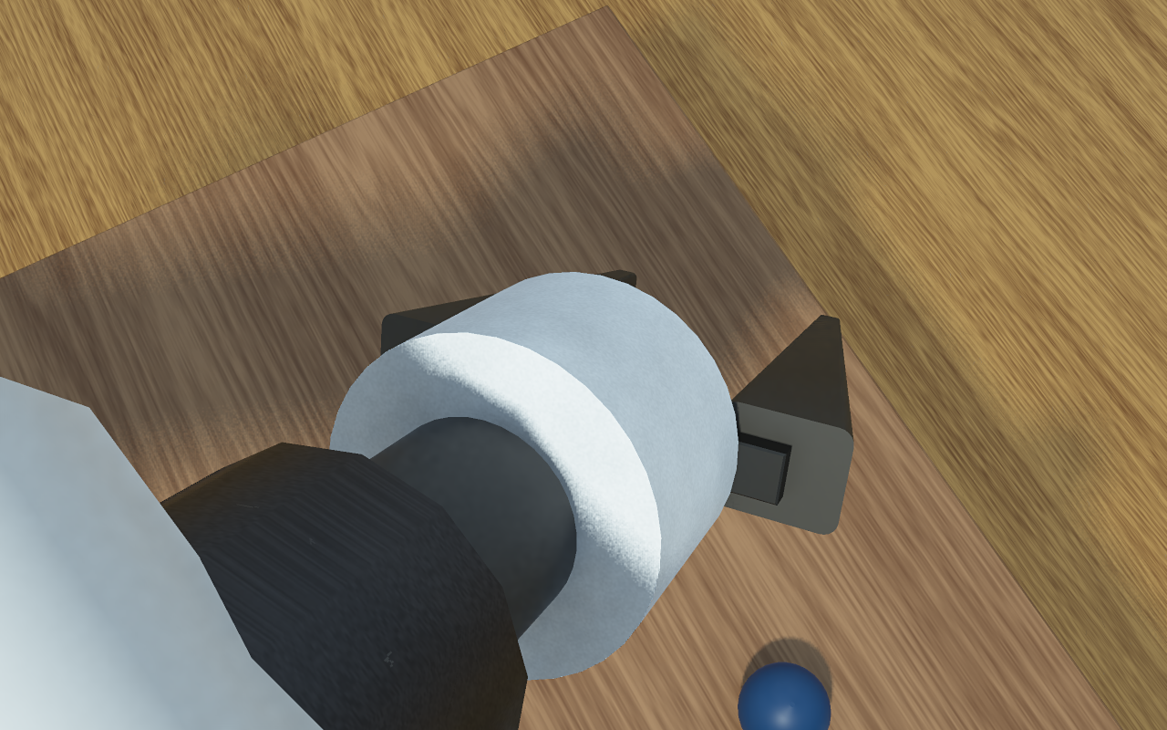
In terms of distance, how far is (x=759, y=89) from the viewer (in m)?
1.626

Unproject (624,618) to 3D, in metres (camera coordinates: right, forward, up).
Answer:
(0.008, 0.221, -0.049)

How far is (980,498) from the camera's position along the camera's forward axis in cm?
139.8

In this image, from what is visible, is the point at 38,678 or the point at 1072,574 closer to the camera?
the point at 38,678

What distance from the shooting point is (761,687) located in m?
0.485

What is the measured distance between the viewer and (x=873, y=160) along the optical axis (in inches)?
62.33

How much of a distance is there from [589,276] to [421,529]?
0.104 metres

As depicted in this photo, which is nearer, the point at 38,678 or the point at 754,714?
the point at 38,678

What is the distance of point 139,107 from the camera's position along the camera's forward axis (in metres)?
1.603

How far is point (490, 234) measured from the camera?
60.6 cm

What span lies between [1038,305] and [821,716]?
115.7 centimetres

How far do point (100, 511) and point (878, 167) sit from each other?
1.549m

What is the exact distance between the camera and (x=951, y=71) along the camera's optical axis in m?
1.642

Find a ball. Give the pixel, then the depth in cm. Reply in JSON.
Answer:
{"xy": [783, 700], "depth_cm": 47.8}

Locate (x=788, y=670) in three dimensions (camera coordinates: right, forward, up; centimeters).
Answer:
(8.7, 48.9, -13.0)

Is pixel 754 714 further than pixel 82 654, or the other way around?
pixel 754 714

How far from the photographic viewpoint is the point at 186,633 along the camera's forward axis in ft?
0.403
